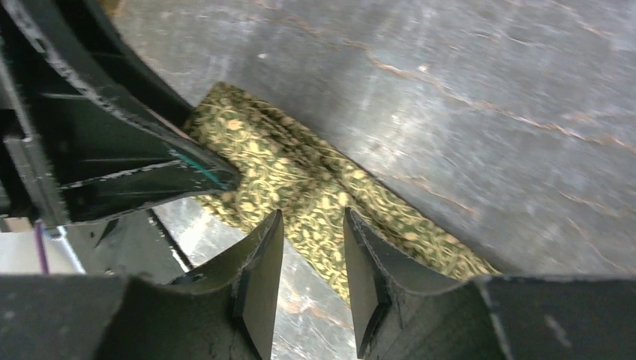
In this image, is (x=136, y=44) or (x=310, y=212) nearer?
(x=310, y=212)

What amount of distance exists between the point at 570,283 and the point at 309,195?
0.156 meters

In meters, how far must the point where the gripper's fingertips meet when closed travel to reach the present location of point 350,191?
0.041

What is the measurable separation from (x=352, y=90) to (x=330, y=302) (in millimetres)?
128

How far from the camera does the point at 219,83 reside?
0.552 ft

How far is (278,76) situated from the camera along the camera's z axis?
209 millimetres

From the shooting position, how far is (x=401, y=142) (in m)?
0.174

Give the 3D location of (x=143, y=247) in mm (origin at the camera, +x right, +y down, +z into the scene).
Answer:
(-151, 58, 282)

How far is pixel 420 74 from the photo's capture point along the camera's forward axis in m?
0.168

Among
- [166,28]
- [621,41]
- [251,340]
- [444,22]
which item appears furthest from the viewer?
[166,28]

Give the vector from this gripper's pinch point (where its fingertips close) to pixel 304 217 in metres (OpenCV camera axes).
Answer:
(-0.006, 0.005, 0.041)

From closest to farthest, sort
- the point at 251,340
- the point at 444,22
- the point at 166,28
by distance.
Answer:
the point at 251,340 → the point at 444,22 → the point at 166,28

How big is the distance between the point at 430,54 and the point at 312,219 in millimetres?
109

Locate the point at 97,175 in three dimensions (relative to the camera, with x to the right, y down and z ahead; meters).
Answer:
(-0.094, -0.002, 0.139)

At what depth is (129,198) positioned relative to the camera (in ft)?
0.516

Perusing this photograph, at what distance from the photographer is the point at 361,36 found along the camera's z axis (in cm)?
18.2

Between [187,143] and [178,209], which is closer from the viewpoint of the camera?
[187,143]

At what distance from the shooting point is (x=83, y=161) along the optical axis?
0.139 metres

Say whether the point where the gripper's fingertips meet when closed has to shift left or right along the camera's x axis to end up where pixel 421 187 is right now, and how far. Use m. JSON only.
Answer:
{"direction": "right", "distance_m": 0.057}

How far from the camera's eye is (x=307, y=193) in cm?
18.5

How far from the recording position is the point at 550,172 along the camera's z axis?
143mm

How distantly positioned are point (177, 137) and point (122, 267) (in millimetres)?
211

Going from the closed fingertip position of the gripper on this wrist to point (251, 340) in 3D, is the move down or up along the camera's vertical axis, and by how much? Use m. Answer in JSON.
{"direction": "down", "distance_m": 0.020}

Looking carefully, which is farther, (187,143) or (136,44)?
(136,44)

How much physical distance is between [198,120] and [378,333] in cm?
13.4

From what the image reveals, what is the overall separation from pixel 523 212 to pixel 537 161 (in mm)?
24

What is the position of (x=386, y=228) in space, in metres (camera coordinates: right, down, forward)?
(0.038, 0.025, 0.174)
